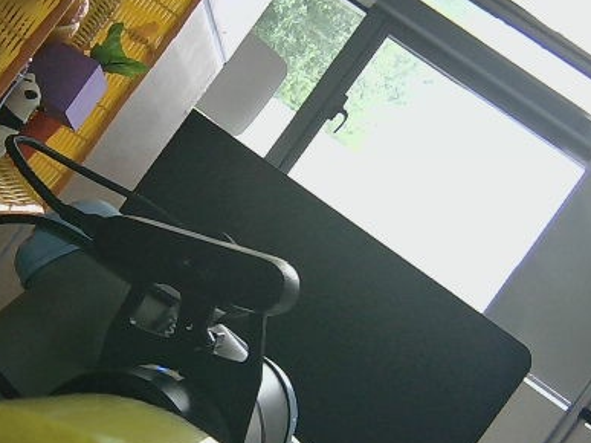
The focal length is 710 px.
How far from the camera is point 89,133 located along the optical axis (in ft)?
2.697

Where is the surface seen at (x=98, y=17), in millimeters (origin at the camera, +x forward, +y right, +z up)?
(767, -216, 225)

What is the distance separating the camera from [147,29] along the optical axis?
2.664 ft

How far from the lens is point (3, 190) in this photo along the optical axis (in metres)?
0.720

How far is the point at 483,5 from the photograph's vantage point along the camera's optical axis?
138.5 cm

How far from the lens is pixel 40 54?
65.9 cm

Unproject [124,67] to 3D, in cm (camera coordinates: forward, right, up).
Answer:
(78.0, -19.1, 17.1)

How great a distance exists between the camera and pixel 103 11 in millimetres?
764

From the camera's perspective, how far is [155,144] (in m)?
1.338

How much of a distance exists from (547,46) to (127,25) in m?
0.880

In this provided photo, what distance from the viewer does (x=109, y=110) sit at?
2.709ft

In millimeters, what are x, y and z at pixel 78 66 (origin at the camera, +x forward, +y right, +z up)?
(684, -213, 153)

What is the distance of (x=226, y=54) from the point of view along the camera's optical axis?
4.490 feet
